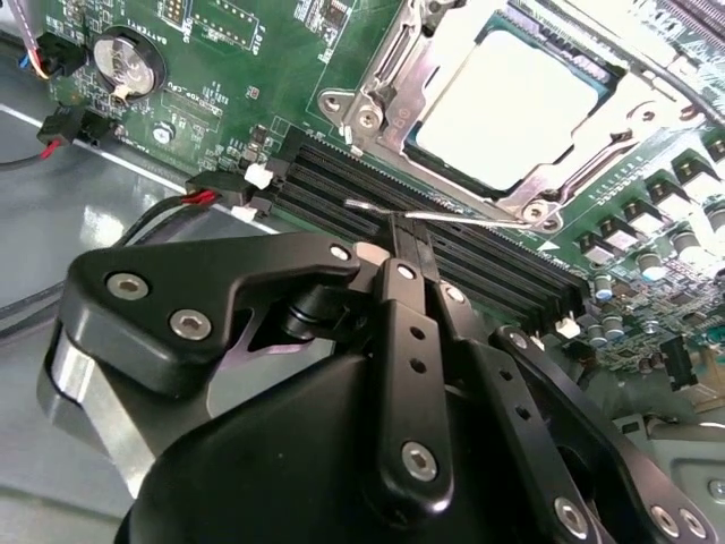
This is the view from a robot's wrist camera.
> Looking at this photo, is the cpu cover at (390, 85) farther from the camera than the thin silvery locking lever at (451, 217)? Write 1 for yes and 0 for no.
0
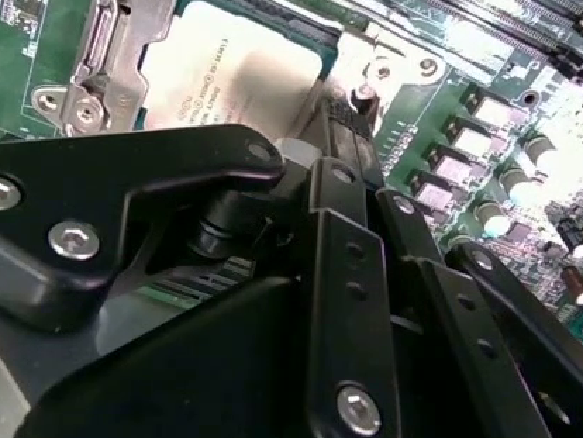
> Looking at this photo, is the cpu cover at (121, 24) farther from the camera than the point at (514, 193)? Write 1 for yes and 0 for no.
0
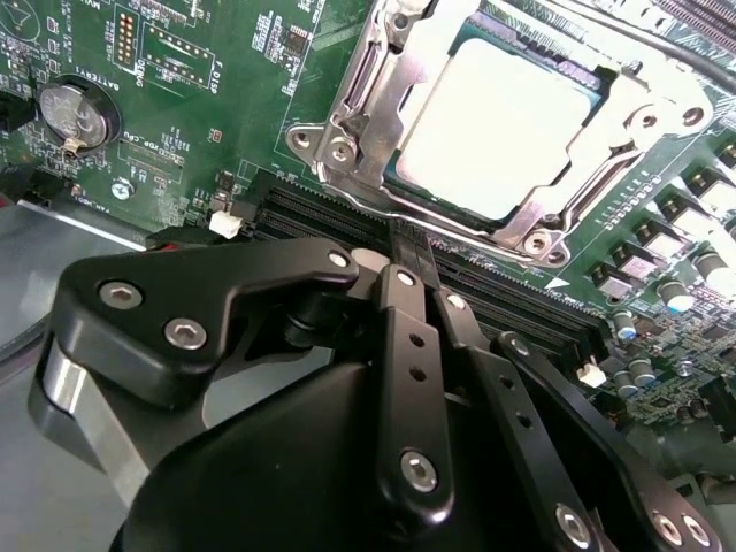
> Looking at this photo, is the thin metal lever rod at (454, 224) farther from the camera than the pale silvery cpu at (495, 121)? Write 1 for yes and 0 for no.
1
